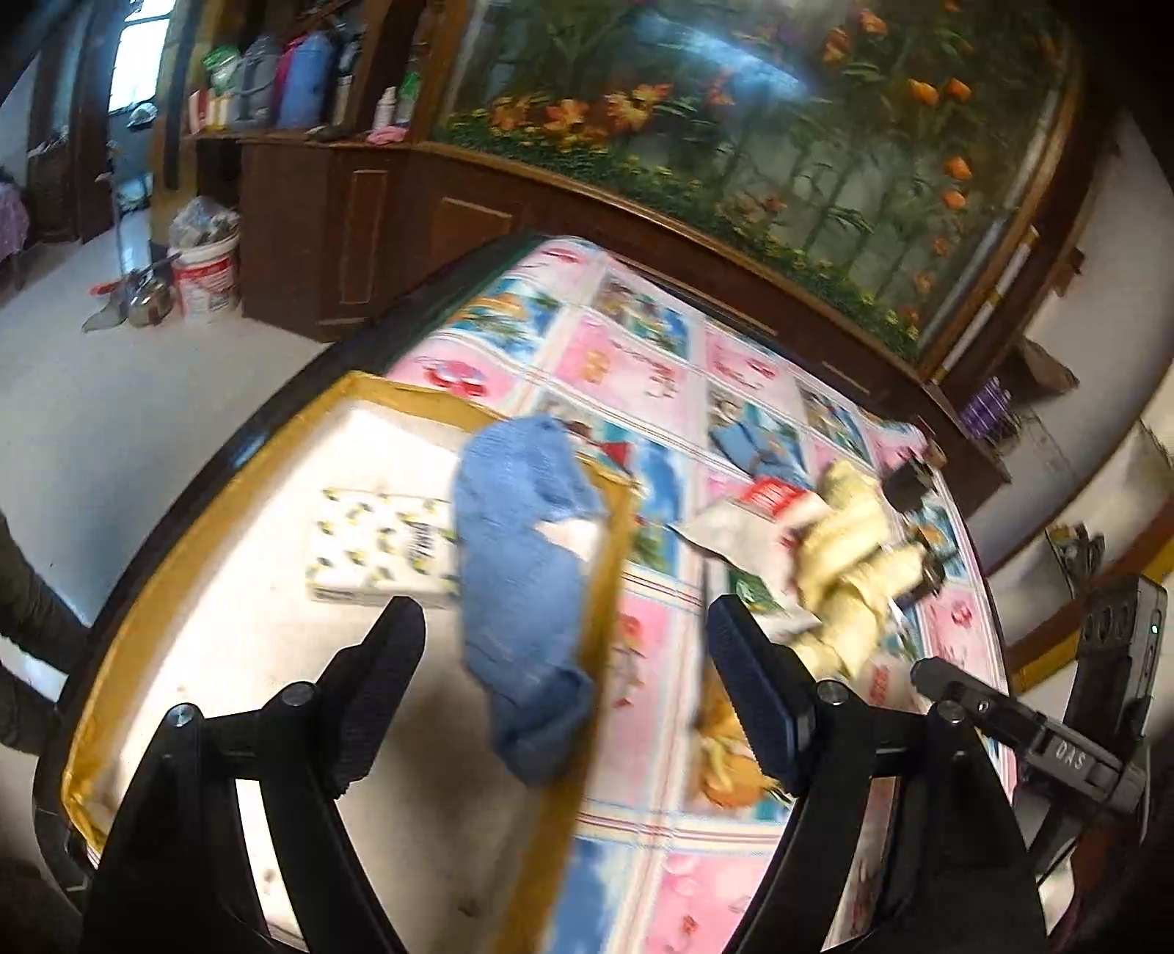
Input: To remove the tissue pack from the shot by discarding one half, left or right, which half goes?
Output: left
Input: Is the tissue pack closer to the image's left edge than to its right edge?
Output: yes
